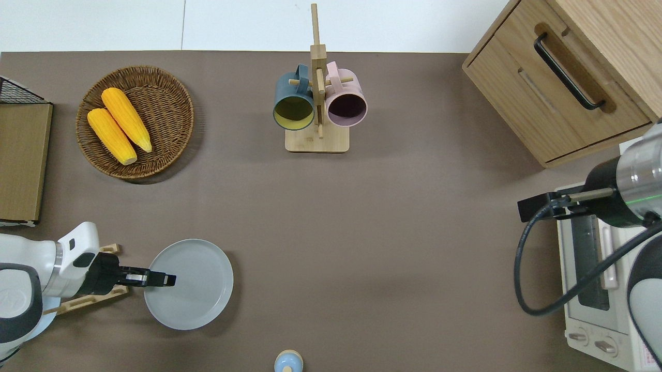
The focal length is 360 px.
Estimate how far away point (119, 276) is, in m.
0.63
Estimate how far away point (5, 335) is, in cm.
45.6
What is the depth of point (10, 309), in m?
0.47
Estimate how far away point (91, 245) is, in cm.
56.5
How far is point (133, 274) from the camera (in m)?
0.65
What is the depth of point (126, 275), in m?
0.64
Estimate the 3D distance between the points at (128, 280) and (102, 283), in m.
0.04
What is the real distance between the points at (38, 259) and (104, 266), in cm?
9.6
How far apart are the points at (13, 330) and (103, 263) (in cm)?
16.5
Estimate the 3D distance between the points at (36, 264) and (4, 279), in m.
0.06
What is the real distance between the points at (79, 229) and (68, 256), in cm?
4.5
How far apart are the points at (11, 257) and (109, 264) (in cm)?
13.8
